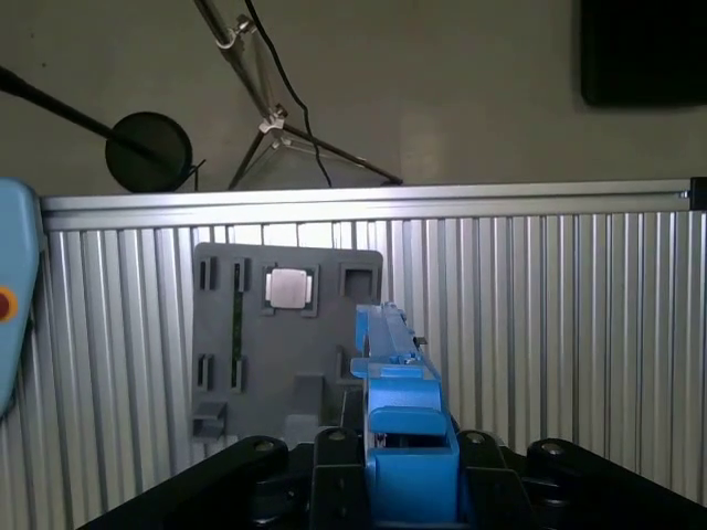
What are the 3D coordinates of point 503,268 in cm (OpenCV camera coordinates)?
(17.2, 0.1, 50.2)

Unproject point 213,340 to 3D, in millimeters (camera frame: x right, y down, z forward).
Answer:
(-158, 81, 479)

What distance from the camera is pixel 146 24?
122.4 centimetres

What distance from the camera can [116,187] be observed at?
49.77 inches

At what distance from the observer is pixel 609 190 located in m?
0.503

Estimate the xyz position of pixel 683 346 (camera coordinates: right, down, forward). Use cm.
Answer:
(40.0, 9.6, 52.2)

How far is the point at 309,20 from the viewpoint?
125.0 centimetres

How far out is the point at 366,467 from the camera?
0.304 ft

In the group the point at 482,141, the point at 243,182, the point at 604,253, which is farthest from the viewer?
the point at 482,141

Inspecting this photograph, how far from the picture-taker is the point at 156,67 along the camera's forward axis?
4.054 feet

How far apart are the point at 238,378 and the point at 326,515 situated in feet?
1.366

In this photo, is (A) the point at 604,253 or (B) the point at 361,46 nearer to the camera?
(A) the point at 604,253

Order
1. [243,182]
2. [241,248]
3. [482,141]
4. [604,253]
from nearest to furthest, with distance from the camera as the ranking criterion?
[241,248] < [604,253] < [243,182] < [482,141]

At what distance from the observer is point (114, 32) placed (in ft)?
4.005

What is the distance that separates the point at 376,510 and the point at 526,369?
468 millimetres

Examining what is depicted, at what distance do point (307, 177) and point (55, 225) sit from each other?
82.3 centimetres

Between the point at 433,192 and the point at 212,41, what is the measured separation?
3.494ft

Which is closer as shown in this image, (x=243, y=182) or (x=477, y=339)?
(x=477, y=339)

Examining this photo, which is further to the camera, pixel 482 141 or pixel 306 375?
pixel 482 141

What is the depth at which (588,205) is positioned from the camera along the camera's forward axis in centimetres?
50.6

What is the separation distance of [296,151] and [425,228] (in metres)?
0.819

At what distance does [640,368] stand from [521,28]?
1162 millimetres

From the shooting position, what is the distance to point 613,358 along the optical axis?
517mm
